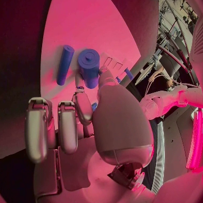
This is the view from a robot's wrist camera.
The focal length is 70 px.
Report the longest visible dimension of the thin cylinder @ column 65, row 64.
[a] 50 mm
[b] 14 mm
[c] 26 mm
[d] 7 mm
[a]
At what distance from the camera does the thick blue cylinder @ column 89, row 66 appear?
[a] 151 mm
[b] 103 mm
[b]
